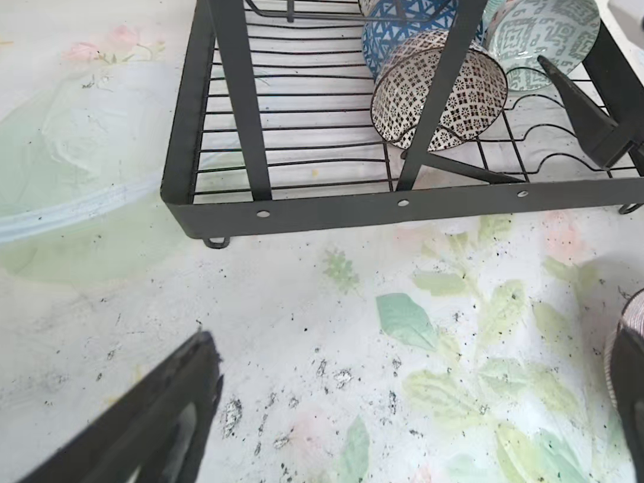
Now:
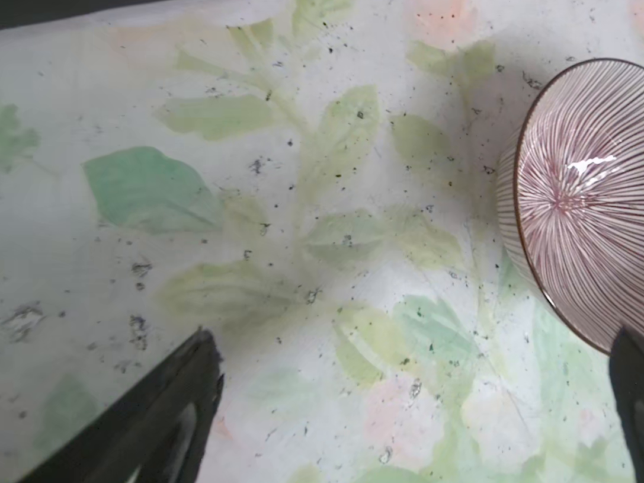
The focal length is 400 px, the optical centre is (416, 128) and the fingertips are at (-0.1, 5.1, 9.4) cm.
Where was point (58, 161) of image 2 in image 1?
[366, 293]
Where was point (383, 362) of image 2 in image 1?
[526, 474]
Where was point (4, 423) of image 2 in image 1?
[329, 434]
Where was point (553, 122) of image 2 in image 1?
[641, 323]
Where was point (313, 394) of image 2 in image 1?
[482, 480]
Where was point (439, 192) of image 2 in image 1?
[563, 359]
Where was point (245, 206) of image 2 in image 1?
[449, 340]
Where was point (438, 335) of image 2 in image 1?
[563, 467]
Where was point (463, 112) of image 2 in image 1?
[578, 307]
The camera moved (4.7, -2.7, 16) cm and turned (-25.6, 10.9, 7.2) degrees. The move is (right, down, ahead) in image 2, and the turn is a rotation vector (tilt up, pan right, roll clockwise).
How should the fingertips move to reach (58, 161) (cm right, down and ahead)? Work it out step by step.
In image 1: (366, 293)
Lens distortion: small
Corrected for the turn = (366, 293) rotated by (25.6, -10.9, -7.2) degrees = (302, 118)
Parallax in x = 302 - 58 = 244 px
Pixels from centre = 302 - 416 = -114 px
Depth = (focal length · move right - pixels from centre · move ahead) / parallax = (400 · 4.7 - (-114) · 16) / 244 = (1880 - (-1824)) / 244 = 3704 / 244 = 15.2 cm
Right of the camera = (x - centre x) · depth / focal length = (58 - 416) · 15.2 / 400 = -13.6 cm
Down from the camera = (y - centre y) · depth / focal length = (161 - 128) · 15.2 / 400 = 1.3 cm
From the fingertips = (right, down, depth) - fingertips = (-13.6, 1.3, 15.2) - (-0.1, 5.1, 9.4) = (-13.5, -3.8, 5.8) cm
Between the fingers? no
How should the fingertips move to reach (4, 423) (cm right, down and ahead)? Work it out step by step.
In image 1: (329, 434)
Lens distortion: small
Corrected for the turn = (329, 434) rotated by (25.6, -10.9, -7.2) degrees = (294, 230)
Parallax in x = 294 - 4 = 290 px
Pixels from centre = 294 - 416 = -122 px
Depth = (focal length · move right - pixels from centre · move ahead) / parallax = (400 · 4.7 - (-122) · 16) / 290 = (1880 - (-1952)) / 290 = 3832 / 290 = 13.2 cm
Right of the camera ≈ -13.6 cm
Down from the camera ≈ 9.2 cm
From the fingertips = (right, down, depth) - fingertips = (-13.6, 9.2, 13.2) - (-0.1, 5.1, 9.4) = (-13.5, 4.1, 3.8) cm
Between the fingers? no
